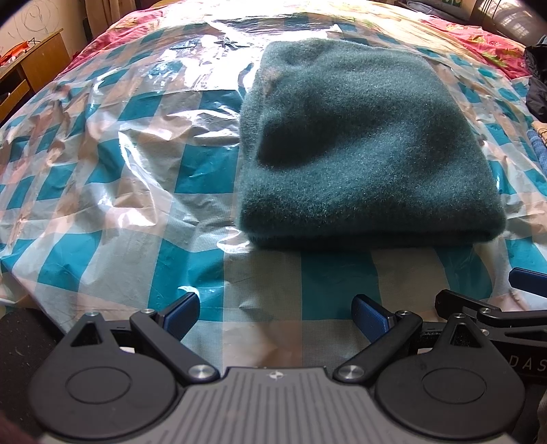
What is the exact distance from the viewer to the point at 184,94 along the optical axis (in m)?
0.271

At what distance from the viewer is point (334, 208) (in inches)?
5.70

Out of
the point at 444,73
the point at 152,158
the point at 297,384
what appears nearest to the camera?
the point at 297,384

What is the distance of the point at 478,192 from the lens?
140 mm

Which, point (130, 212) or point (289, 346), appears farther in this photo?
point (130, 212)

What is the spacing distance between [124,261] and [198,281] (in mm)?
57

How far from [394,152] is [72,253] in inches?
9.89

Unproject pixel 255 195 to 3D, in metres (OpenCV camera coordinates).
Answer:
(-0.012, -0.024, 0.144)

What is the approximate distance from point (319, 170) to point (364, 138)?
4.7 centimetres

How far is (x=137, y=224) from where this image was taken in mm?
175

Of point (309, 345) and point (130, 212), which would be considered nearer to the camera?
point (309, 345)

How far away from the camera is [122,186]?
0.636 feet

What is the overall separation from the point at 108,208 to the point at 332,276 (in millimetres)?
187

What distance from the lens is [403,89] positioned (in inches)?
6.92

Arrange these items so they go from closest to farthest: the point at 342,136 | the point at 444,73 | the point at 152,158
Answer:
the point at 342,136 → the point at 152,158 → the point at 444,73

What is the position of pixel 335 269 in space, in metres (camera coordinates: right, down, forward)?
(0.042, 0.023, 0.173)

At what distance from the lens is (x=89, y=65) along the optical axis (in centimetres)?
40.0

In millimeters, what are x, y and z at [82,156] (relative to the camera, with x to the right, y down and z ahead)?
(-233, -97, 231)

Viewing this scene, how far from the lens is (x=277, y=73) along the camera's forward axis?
186mm

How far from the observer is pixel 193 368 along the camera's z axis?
6.0cm

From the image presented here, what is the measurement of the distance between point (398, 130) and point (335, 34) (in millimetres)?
399

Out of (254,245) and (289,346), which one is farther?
(254,245)

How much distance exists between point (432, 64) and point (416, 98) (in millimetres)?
347
